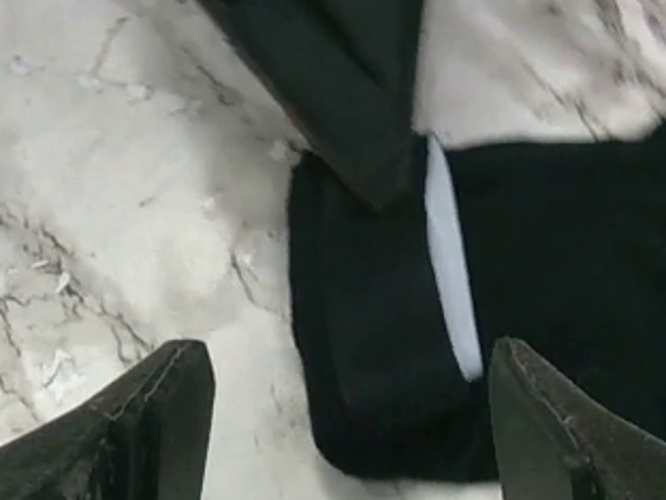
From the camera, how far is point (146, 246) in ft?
0.85

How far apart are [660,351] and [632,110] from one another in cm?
9.4

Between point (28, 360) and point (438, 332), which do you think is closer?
point (438, 332)

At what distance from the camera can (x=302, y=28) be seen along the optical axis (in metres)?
0.21

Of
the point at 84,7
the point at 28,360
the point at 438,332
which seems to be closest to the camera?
the point at 438,332

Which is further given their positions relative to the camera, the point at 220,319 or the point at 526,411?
the point at 220,319

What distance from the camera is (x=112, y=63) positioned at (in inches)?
11.39

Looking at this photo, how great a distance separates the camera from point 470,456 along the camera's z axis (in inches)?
8.48

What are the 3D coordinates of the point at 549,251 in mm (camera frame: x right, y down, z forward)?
(61, 0, 231)

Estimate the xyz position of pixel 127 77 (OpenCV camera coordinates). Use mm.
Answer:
(-69, -58, 287)

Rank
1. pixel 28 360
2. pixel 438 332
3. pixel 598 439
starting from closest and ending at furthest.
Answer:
pixel 598 439 → pixel 438 332 → pixel 28 360

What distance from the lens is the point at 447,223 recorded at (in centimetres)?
23.2

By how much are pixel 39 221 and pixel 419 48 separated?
131 millimetres

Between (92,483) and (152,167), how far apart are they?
19.3cm

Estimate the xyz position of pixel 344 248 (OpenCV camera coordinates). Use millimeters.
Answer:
(3, 0, 229)

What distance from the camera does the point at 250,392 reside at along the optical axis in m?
0.24

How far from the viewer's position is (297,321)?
0.23 meters

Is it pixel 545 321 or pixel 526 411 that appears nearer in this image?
pixel 526 411

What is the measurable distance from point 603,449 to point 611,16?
0.24 m

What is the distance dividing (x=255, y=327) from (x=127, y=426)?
145 millimetres

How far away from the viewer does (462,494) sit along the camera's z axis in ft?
0.74

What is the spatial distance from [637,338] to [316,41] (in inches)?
4.50

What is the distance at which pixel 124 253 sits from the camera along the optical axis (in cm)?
26.0
